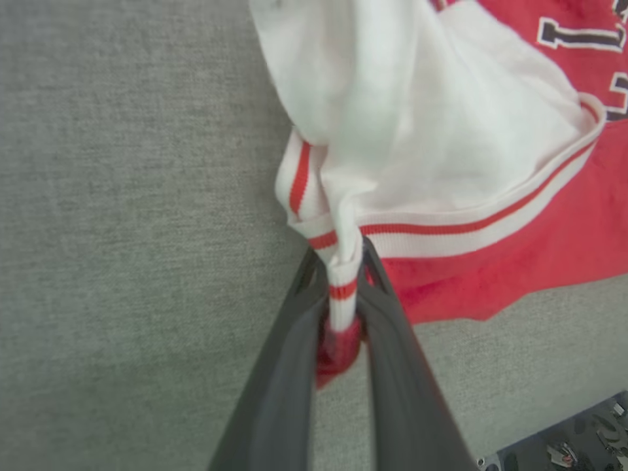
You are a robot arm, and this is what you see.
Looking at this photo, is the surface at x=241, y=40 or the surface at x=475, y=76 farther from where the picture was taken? the surface at x=241, y=40
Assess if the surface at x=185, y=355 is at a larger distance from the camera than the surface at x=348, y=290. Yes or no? yes
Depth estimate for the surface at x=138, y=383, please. 106 mm
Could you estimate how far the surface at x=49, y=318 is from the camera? 98 mm
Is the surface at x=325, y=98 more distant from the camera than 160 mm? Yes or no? no
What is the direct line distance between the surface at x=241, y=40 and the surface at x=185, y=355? 107 mm
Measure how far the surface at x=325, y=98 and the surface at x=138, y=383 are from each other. 106 mm
